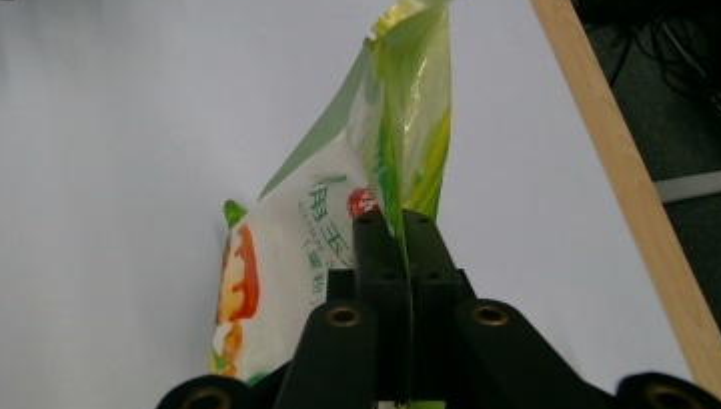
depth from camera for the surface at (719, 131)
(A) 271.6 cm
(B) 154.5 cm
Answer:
B
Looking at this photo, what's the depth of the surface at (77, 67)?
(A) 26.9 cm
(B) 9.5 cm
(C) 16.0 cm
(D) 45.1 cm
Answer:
A
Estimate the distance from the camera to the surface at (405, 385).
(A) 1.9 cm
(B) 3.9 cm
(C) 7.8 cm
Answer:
C
